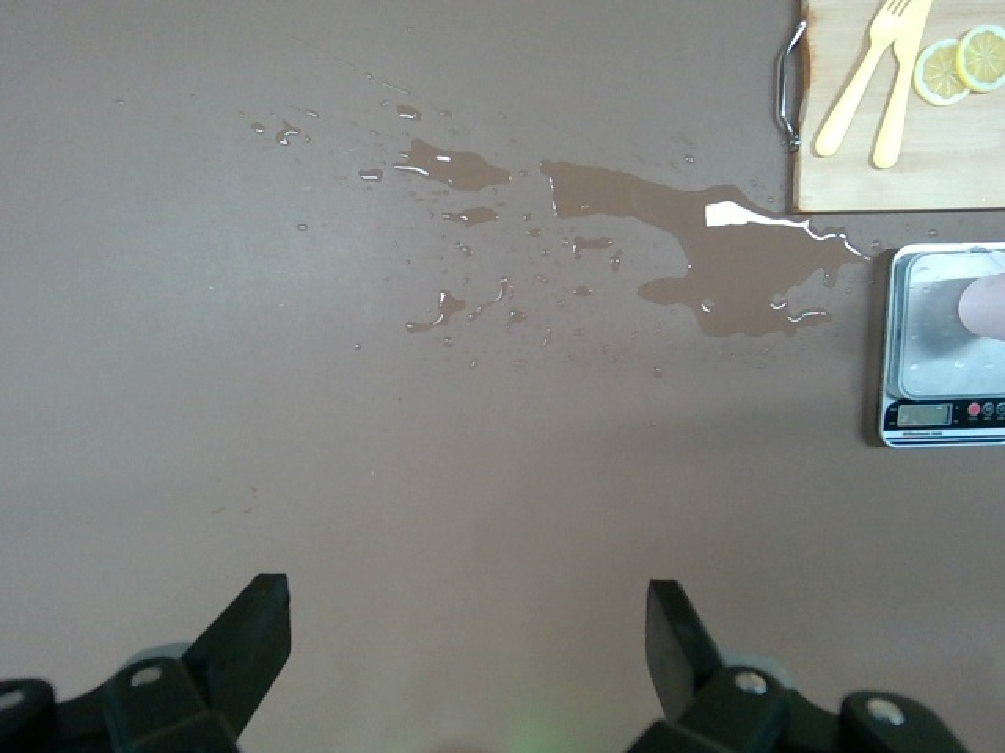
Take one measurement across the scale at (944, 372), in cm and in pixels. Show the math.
Physical size: about 20.3 cm
Edge pixels: (942, 243), (942, 446)
Size in the image = 446 - 243 = 203 px
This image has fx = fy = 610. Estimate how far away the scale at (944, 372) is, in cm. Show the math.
Depth = focal length * physical size / size in the image = 610 * 20.3 / 203 = 61.0 cm
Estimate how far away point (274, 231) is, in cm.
59.8
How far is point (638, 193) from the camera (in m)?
0.595
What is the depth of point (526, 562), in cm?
65.5
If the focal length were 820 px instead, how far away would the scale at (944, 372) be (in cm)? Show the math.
Depth = focal length * physical size / size in the image = 820 * 20.3 / 203 = 82.0 cm
